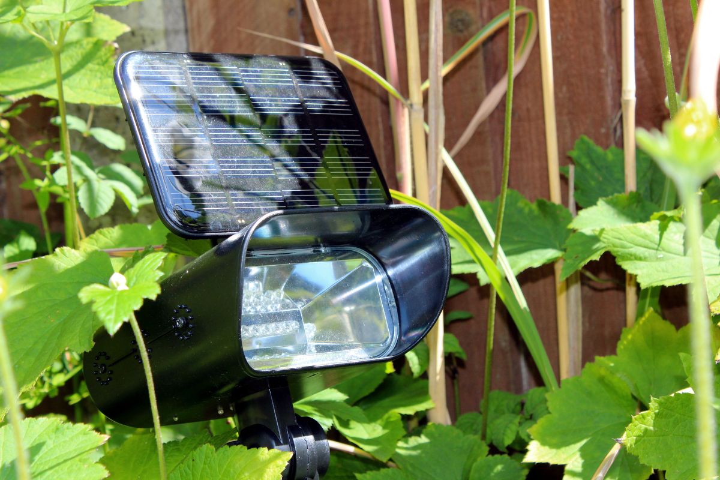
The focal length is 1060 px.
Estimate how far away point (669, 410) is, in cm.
46.7
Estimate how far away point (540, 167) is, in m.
0.702
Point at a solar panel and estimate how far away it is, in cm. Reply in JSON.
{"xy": [245, 138], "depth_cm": 48.3}
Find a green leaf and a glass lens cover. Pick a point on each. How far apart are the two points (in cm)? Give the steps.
Green leaf: at (54, 311), depth ~ 47.4 cm
Glass lens cover: at (315, 309), depth ~ 47.2 cm
Difference across the image ~ 11.7 cm
Depth difference = 47.4 - 47.2 = 0.2 cm
Straight-line distance = sqrt(difference across the image**2 + depth difference**2) = sqrt(11.7**2 + 0.2**2) = 11.7 cm
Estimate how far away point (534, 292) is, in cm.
71.0
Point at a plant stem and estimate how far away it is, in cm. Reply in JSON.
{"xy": [65, 147], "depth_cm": 56.6}
